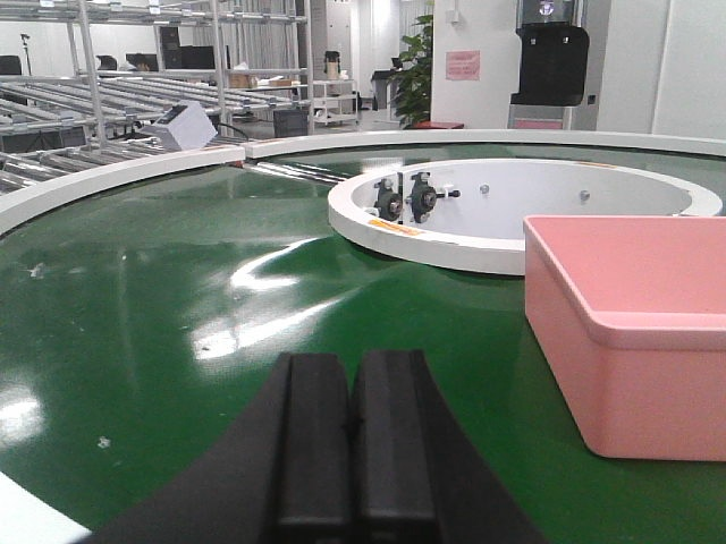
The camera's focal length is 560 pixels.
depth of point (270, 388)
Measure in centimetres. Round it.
10 centimetres
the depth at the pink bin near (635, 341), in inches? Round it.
13 inches
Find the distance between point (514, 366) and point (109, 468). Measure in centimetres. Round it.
31 centimetres
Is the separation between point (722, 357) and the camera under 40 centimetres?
Yes
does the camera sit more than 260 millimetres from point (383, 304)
Yes
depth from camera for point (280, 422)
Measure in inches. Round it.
3 inches
